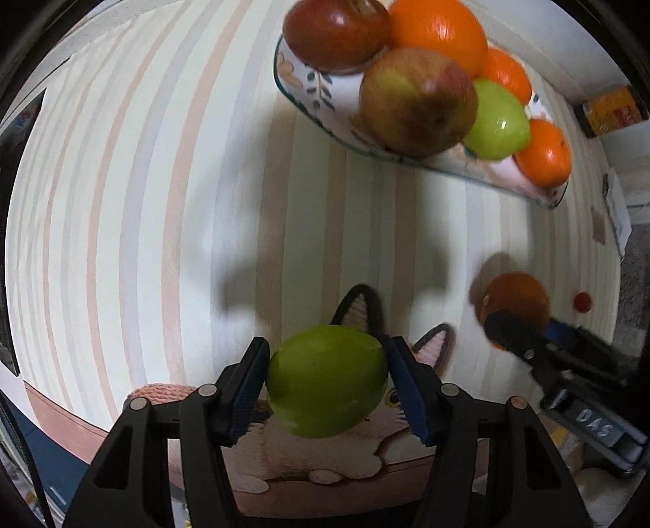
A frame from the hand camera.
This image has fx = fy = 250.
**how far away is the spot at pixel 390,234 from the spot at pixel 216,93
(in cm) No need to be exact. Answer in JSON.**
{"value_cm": 16}

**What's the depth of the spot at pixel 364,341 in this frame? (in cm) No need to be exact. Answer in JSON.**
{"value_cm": 11}

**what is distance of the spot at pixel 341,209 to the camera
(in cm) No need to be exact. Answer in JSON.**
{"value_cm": 15}

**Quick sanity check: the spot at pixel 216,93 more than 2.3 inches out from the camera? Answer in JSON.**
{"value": true}

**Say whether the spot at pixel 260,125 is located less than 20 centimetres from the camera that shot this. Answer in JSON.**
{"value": true}

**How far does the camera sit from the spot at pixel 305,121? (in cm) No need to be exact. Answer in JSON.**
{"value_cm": 14}

